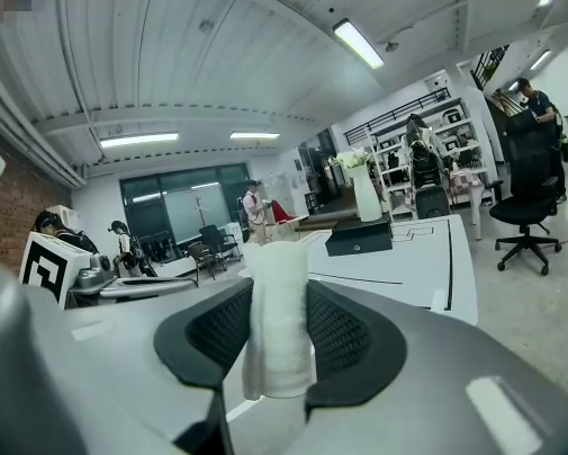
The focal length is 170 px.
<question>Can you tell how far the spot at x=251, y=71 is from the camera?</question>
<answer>Approx. 1.74 metres.</answer>
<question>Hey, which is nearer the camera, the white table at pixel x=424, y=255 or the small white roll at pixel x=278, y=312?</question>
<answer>The small white roll.</answer>
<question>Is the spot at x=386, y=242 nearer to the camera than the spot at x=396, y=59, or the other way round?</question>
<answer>The spot at x=386, y=242.</answer>
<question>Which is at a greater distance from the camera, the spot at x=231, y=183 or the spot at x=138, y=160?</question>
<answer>The spot at x=231, y=183.</answer>
